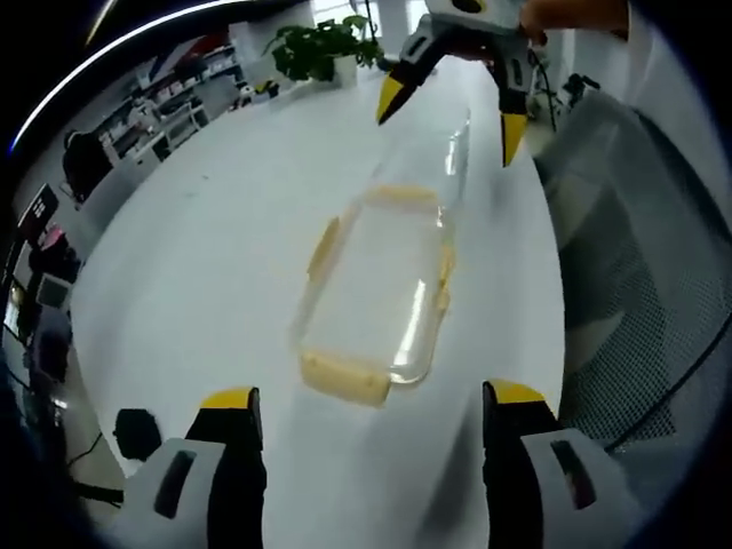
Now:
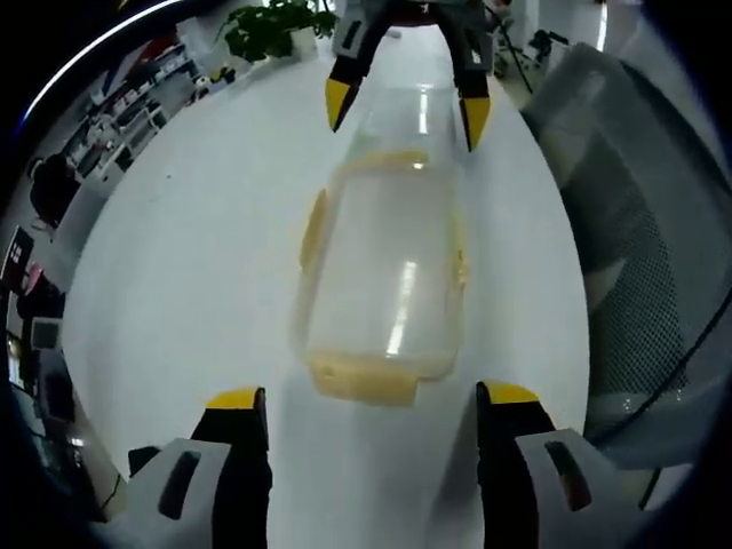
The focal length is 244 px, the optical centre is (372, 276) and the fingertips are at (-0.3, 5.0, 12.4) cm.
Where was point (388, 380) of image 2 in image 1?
[365, 381]
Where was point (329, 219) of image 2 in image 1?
[340, 240]
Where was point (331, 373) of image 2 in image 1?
[315, 365]
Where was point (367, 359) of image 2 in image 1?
[351, 361]
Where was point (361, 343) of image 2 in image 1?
[349, 348]
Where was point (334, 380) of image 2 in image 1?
[318, 372]
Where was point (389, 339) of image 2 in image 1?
[373, 347]
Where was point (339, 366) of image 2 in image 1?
[324, 360]
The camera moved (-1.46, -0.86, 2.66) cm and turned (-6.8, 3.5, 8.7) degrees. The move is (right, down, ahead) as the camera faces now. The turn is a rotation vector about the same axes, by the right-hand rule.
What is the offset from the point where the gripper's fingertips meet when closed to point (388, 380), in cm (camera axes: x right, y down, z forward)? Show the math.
Same point in image 1: (365, 381)
Lens distortion: small
Without the rotation = (365, 381) rotated by (6.8, -3.5, -8.7) degrees = (364, 349)
Parallax in y = 349 - 380 = -31 px
Pixels from centre = 349 - 276 = 73 px
Depth = (focal length × move down - pixels from centre × move ahead) / parallax = (244 × (-0.86) - 73 × 2.66) / (-31) = (-209.84 - 194.18) / (-31) = -404.02 / (-31) = 13.0 cm
Right of the camera ≈ 0.9 cm
Down from the camera ≈ 5.9 cm
From the fingertips = (right, down, depth) - fingertips = (0.9, 5.9, 13.0) - (-0.3, 5.0, 12.4) = (1.2, 0.9, 0.6) cm
Between the fingers? maybe
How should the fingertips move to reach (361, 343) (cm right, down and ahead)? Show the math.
Same point in image 1: (349, 348)
Lens distortion: small
Without the rotation = (349, 348) rotated by (6.8, -3.5, -8.7) degrees = (344, 322)
Parallax in y = 322 - 343 = -21 px
Pixels from centre = 322 - 276 = 46 px
Depth = (focal length × move down - pixels from centre × move ahead) / parallax = (244 × (-0.86) - 46 × 2.66) / (-21) = (-209.84 - 122.36) / (-21) = -332.2 / (-21) = 15.8 cm
Right of the camera ≈ -0.7 cm
Down from the camera ≈ 4.5 cm
From the fingertips = (right, down, depth) - fingertips = (-0.7, 4.5, 15.8) - (-0.3, 5.0, 12.4) = (-0.4, -0.5, 3.4) cm
Between the fingers? no
